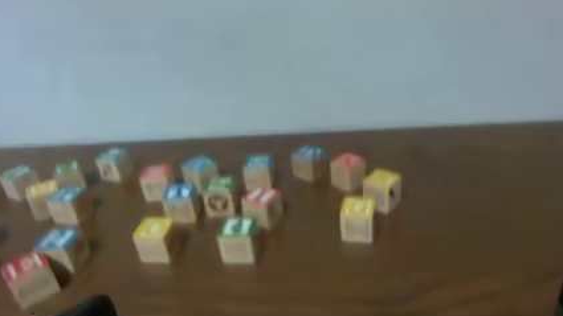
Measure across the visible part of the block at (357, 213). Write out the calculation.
True span ≈ 4.1 cm
Opposite edges: (355, 240), (359, 197)
Apparent span = √((359 − 355)² + (240 − 197)²) = 43 px
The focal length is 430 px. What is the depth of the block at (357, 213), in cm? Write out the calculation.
Depth = focal length × true span / apparent span = 430 × 4.1 / 43 = 41.0 cm
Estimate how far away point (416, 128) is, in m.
0.623
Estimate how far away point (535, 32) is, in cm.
56.3
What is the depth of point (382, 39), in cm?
57.1
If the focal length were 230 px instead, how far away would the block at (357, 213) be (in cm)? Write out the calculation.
Depth = focal length × true span / apparent span = 230 × 4.1 / 43 = 21.9 cm
